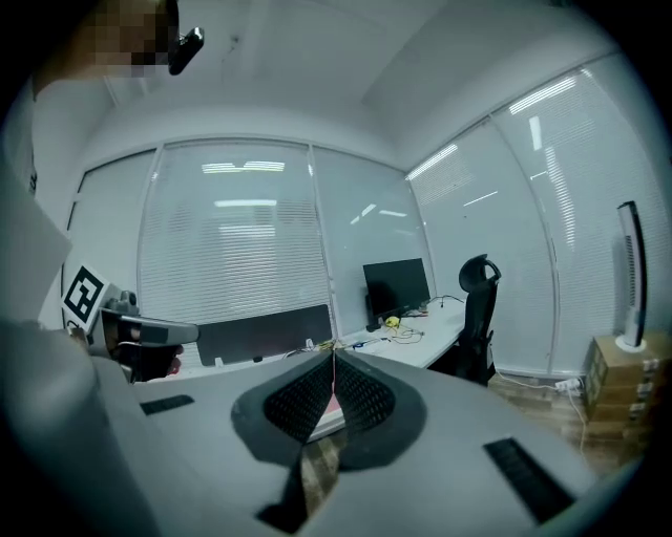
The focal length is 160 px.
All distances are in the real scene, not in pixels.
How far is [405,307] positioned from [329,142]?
5.288ft

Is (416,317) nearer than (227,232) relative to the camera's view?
No

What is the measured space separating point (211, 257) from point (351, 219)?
1.011 meters

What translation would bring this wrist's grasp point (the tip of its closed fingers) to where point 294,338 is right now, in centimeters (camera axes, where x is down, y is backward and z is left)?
(34.4, -77.0, 23.7)

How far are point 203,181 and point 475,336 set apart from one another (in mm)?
1865

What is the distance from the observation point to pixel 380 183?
1466 mm

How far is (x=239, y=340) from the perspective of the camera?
0.748 m

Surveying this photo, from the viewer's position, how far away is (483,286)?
0.590 metres

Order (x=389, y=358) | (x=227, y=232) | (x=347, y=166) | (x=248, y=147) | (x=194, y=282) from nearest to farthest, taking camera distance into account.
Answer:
(x=389, y=358) → (x=194, y=282) → (x=227, y=232) → (x=248, y=147) → (x=347, y=166)

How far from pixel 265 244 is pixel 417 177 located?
5.925 feet

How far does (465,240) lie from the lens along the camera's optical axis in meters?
1.252

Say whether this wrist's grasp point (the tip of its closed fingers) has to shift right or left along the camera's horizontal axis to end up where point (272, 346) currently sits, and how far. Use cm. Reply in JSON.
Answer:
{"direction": "left", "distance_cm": 35.4}

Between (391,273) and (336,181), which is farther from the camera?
(336,181)

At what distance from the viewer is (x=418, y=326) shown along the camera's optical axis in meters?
0.923

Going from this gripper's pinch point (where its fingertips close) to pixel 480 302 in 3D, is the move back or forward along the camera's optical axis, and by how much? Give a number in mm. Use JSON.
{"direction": "forward", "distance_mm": 484}

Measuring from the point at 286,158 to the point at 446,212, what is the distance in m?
1.584

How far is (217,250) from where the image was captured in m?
0.805

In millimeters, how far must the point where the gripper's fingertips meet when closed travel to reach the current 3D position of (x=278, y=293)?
890

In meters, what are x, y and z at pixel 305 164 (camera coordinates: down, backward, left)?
(-0.874, -1.143, 0.254)

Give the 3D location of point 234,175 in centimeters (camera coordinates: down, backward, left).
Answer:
(-66.2, -89.4, 70.3)

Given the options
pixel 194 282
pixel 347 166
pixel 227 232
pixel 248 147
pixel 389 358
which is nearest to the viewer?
pixel 389 358

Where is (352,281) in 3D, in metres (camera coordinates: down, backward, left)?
(0.079, -1.144, -0.117)

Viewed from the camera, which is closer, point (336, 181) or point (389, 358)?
point (389, 358)

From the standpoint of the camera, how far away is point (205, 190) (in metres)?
0.799

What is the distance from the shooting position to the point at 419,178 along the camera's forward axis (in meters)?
1.571

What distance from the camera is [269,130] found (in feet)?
3.391

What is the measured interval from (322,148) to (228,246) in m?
1.168
